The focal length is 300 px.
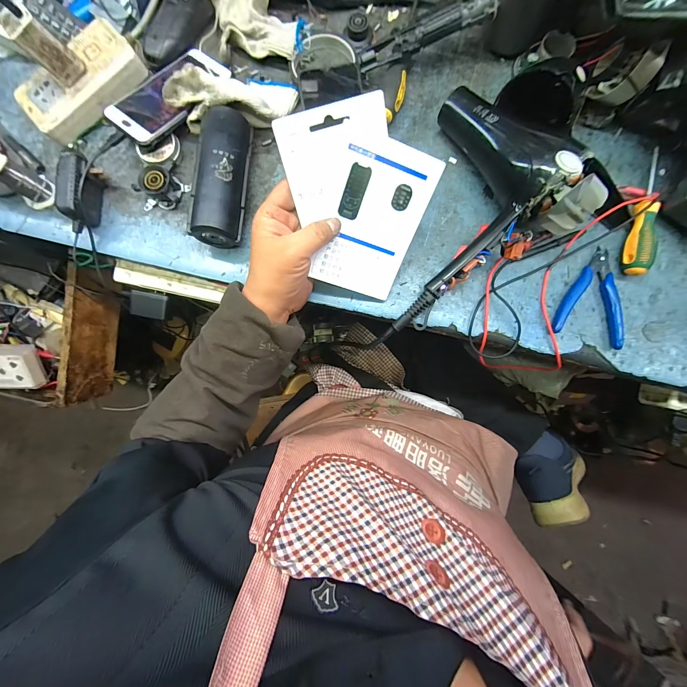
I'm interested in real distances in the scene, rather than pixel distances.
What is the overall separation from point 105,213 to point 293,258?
0.282 m

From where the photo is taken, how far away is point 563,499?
1.675 feet

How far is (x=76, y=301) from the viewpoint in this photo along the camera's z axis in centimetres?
47.9

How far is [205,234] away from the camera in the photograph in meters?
0.345

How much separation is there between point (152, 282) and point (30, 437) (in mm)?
1305

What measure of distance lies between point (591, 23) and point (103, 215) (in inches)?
24.70

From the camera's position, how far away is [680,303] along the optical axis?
361mm

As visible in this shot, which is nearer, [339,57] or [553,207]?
[553,207]

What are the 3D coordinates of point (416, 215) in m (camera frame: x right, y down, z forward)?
(0.077, -0.135, 0.318)

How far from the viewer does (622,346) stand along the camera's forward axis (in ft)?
1.155

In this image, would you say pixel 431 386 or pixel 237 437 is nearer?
pixel 237 437

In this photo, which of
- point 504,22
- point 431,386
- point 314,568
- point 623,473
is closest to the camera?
point 314,568

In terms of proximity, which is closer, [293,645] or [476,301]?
[293,645]

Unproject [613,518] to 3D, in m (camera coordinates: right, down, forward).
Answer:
(0.954, 0.618, 1.061)

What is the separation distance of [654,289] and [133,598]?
557 mm

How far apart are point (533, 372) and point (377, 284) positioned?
29.34 inches

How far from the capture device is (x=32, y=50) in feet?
1.043

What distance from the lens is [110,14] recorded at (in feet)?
1.261

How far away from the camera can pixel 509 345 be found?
360 millimetres

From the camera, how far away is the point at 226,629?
0.127m

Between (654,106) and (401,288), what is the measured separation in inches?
14.65

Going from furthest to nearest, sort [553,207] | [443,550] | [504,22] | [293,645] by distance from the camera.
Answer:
[504,22] > [553,207] > [443,550] > [293,645]

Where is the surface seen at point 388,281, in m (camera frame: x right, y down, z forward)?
(0.053, -0.073, 0.352)
